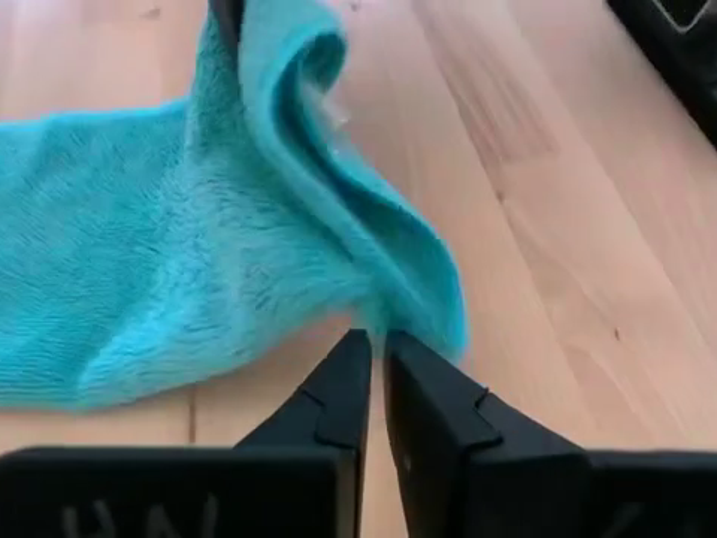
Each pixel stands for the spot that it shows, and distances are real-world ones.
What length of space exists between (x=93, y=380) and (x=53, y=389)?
20 millimetres

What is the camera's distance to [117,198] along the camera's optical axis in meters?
0.213

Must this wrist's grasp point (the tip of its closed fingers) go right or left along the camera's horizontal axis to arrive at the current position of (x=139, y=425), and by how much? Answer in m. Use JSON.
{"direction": "left", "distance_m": 0.086}

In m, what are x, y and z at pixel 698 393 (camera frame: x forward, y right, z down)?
(0.167, 0.114, 0.042)

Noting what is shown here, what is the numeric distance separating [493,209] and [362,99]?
8.8 centimetres

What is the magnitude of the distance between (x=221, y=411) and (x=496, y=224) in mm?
131

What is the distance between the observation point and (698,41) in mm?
222

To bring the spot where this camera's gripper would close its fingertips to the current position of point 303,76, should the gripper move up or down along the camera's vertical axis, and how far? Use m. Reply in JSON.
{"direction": "up", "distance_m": 0.074}

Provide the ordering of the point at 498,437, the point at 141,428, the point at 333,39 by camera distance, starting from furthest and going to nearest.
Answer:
the point at 141,428, the point at 333,39, the point at 498,437

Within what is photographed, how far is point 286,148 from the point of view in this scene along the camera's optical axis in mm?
128

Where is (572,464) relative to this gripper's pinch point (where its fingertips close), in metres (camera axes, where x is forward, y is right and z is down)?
(-0.071, 0.013, -0.005)

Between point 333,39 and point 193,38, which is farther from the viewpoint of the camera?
point 193,38

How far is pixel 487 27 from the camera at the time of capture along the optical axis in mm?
257

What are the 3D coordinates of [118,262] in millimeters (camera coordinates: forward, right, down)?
(199, -102, -3)

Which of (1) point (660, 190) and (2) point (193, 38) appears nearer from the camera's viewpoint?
(1) point (660, 190)

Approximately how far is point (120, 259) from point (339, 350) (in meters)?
0.147

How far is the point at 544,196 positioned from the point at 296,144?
0.399ft

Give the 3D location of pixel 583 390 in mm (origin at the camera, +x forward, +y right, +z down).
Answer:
(170, 77, 42)

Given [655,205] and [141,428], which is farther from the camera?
[655,205]

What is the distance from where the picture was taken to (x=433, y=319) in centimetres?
13.1

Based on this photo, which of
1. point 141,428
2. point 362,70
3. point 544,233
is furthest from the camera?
point 362,70

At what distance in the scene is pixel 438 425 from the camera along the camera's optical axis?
6.9 centimetres

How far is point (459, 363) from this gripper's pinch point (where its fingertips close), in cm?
7.6

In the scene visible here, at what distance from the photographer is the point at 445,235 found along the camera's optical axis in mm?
202

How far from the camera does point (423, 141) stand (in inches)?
8.86

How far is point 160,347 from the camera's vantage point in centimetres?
16.5

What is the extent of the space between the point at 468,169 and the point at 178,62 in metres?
0.173
